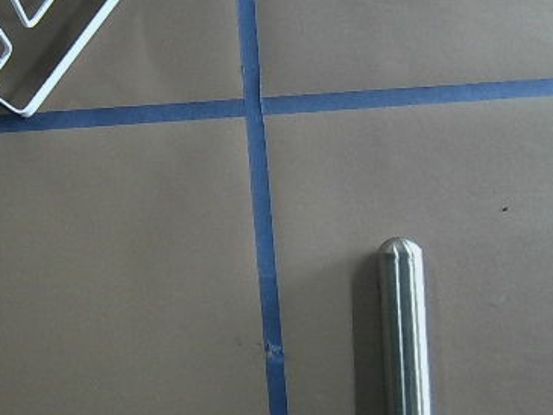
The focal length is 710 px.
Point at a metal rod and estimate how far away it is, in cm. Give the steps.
Location: (401, 256)
Edge pixels: (387, 407), (429, 405)
Size in pixels = sqrt((429 - 387)^2 + (407 - 405)^2) = 42 px
True size ≈ 2.2 cm
Depth = focal length * true size / size in pixels = 710 * 2.2 / 42 = 37.2 cm
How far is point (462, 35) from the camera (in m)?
0.395
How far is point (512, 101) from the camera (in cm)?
39.6
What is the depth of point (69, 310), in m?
0.374
